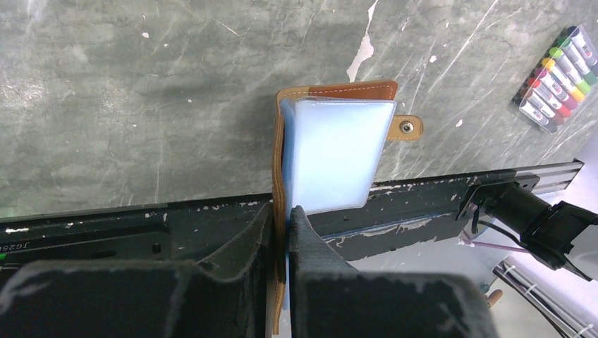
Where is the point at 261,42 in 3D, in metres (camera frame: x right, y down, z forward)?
(-0.024, -0.084, 0.197)

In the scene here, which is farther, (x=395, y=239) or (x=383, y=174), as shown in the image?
(x=395, y=239)

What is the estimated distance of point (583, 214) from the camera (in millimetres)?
403

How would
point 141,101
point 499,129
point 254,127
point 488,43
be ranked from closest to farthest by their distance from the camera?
point 141,101, point 254,127, point 488,43, point 499,129

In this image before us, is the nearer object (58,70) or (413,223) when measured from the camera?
(58,70)

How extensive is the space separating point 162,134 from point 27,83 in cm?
7.1

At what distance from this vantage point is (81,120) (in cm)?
17.5

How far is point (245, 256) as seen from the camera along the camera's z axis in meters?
0.082

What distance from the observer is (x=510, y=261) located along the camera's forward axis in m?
0.736

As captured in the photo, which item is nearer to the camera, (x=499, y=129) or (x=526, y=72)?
(x=526, y=72)

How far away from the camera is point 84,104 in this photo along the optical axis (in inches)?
6.75

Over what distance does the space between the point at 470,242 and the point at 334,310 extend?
0.619 meters

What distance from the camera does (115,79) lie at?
0.563 ft

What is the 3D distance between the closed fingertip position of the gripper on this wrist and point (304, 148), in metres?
0.040

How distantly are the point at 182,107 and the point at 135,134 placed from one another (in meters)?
0.034

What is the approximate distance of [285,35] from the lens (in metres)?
0.203

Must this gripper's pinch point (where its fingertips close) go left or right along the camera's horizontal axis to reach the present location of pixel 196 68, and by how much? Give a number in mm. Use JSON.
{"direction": "left", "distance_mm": 57}

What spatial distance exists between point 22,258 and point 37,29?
5.45 inches

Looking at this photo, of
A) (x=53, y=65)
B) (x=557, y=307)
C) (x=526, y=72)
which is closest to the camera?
(x=53, y=65)

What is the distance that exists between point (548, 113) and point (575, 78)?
48 millimetres

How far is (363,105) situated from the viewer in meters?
0.170

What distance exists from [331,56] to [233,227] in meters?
0.165

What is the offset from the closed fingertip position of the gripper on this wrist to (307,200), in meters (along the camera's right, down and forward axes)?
(0.012, 0.002, 0.049)

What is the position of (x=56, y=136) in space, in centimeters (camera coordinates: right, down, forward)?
(-14.0, -2.0, 17.4)

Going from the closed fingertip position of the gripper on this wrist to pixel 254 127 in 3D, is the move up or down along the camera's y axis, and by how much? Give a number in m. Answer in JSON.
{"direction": "up", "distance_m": 0.051}

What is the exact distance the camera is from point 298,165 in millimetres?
179

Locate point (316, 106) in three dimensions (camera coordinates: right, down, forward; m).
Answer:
(0.010, -0.034, 0.162)
